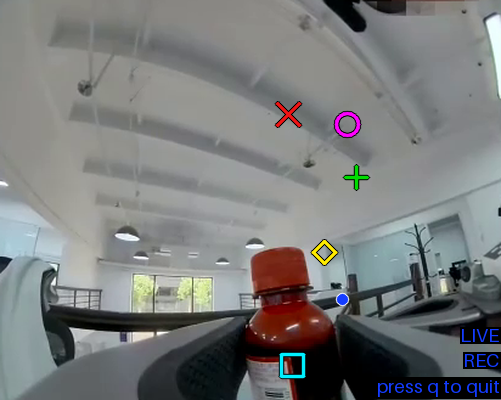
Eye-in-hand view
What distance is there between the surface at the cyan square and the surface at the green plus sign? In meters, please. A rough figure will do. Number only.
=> 4.6
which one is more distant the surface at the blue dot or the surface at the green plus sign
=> surface at the green plus sign
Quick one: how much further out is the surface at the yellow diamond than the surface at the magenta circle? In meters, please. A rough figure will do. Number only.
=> 1.8
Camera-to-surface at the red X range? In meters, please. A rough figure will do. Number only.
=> 2.8
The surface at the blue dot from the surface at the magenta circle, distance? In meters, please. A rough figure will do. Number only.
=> 3.0
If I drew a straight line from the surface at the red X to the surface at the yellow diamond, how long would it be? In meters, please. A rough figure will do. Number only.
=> 3.7
